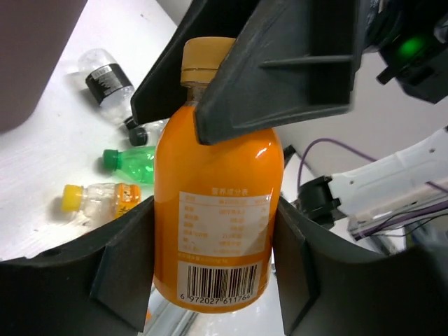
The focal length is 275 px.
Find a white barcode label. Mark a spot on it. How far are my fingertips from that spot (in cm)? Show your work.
Where the fingertips would meet: pixel (215, 201), depth ≈ 14.9 cm
White barcode label: pixel (218, 282), depth ≈ 11.1 cm
Ahead = object depth − fingertip depth = 11.1 − 14.9 = -3.8 cm
Right of the fingertips ≈ 0.3 cm
Down from the fingertips ≈ 2.9 cm
Straight-line distance = √(ahead² + right² + down²) = √((-3.8)² + 0.3² + 2.9²) = 4.8 cm
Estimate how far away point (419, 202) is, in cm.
68.1
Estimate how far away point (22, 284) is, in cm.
5.0
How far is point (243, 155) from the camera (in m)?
0.103
